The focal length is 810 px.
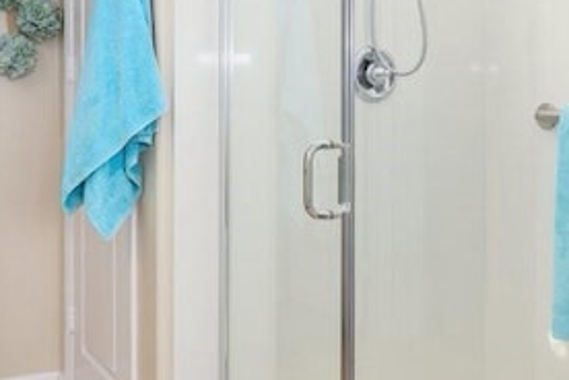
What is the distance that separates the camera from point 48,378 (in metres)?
3.19

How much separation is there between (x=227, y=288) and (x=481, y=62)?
931 millimetres

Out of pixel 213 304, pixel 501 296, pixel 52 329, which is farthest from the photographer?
pixel 52 329

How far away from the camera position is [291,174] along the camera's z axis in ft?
6.91

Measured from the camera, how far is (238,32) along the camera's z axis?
2.23m

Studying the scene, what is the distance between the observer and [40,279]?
3162 millimetres

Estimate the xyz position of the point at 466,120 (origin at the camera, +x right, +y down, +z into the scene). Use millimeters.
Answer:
(432, -165, 1917)

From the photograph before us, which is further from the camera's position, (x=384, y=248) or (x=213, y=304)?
(x=213, y=304)

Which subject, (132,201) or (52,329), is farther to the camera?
(52,329)

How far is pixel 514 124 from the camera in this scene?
1863 mm

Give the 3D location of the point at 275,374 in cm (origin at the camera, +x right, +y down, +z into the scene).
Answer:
(-2, 48, 219)

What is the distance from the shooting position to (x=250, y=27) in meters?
2.19

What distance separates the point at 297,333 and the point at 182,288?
35 centimetres

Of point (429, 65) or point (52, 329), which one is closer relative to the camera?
point (429, 65)

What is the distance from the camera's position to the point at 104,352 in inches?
106

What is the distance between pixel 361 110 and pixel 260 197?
46cm

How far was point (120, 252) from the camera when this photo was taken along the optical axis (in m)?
2.49

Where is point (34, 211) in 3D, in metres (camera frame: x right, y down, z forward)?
(-0.95, 0.08, 3.13)

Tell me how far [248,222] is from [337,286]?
40 centimetres

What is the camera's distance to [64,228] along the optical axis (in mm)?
3131

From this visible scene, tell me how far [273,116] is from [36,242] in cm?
140

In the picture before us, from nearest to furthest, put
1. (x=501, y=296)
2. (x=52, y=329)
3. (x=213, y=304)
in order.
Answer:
(x=501, y=296) < (x=213, y=304) < (x=52, y=329)

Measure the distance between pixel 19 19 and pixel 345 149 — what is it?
63.7 inches
